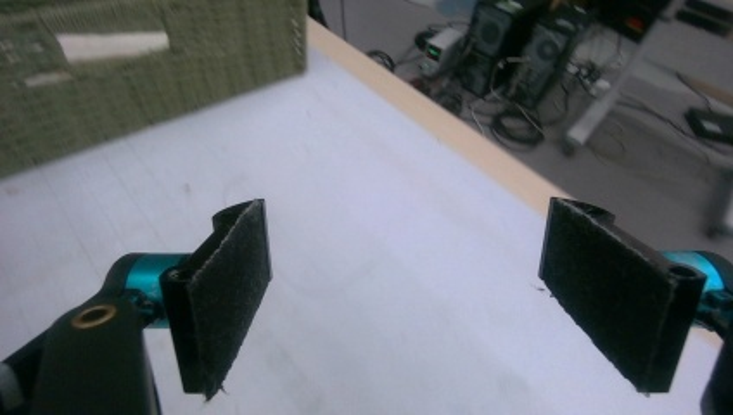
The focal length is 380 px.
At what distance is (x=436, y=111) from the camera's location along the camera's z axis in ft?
1.58

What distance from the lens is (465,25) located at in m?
2.15

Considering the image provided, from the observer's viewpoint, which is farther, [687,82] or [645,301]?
[687,82]

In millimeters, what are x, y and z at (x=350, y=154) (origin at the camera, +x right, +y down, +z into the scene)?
(-16, -54, 390)

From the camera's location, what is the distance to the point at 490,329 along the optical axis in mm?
288

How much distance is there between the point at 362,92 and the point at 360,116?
4.8 centimetres

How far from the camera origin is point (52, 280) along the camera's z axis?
0.27 m

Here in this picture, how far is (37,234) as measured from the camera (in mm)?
291

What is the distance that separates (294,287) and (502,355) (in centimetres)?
16.3

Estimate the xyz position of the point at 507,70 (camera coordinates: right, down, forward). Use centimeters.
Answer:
(59.6, -57.7, 157.7)

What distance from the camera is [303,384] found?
248mm

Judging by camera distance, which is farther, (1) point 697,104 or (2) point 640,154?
(1) point 697,104

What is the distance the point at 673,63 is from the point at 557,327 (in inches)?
64.37

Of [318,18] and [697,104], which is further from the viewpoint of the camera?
[697,104]

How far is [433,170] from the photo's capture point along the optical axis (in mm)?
391

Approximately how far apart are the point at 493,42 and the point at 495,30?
45 mm

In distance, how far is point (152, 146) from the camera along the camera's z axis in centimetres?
36.5

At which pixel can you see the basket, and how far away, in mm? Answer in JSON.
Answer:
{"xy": [173, 76], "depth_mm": 365}
